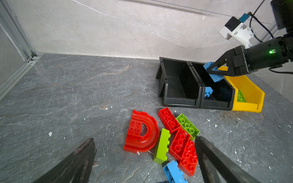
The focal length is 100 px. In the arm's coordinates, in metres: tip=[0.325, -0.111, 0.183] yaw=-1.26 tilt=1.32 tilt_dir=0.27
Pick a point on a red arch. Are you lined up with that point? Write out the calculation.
Red arch: at (136, 142)
Where the gripper would land if it went straight down: (133, 181)
Gap right in the image ≈ 0.002 m
Gap up in the image ≈ 0.064 m
Image right, in the arm's axes = (cos(yaw), sin(yaw)) = (cos(-1.26), sin(-1.26)) = (0.306, -0.952)
Image up, in the arm's axes = (-sin(yaw), cos(yaw)) = (0.952, 0.306)
Move = gap right · image right + gap up · image up = 0.002 · (0.306, -0.952) + 0.064 · (0.952, 0.306) = (0.062, 0.018) m
New position = tip + move = (0.325, -0.111) + (0.062, 0.018) = (0.387, -0.093) m
Length of the move = √(0.062² + 0.018²) = 0.065 m
Lined up (within 0.02 m)? 0.065 ≥ 0.02, so no
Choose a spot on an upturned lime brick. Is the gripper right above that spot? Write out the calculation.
Upturned lime brick: at (187, 125)
Where the gripper would land if it went straight down: (133, 181)
Gap right in the image ≈ 0.143 m
Gap up in the image ≈ 0.112 m
Image right, in the arm's axes = (cos(yaw), sin(yaw)) = (cos(-1.26), sin(-1.26)) = (0.306, -0.952)
Image up, in the arm's axes = (-sin(yaw), cos(yaw)) = (0.952, 0.306)
Move = gap right · image right + gap up · image up = 0.143 · (0.306, -0.952) + 0.112 · (0.952, 0.306) = (0.150, -0.102) m
New position = tip + move = (0.325, -0.111) + (0.150, -0.102) = (0.475, -0.213) m
Length of the move = √(0.150² + (-0.102)²) = 0.181 m
Lined up (within 0.02 m)? 0.181 ≥ 0.02, so no
